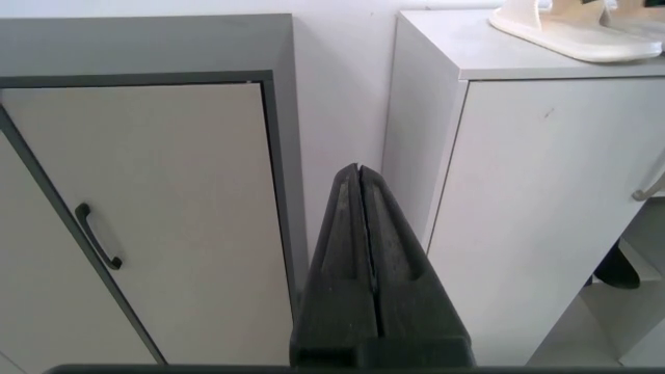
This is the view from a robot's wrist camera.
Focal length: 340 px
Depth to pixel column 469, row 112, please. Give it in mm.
322
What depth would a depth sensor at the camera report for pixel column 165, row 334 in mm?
569
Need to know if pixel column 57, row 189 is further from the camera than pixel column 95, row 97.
yes
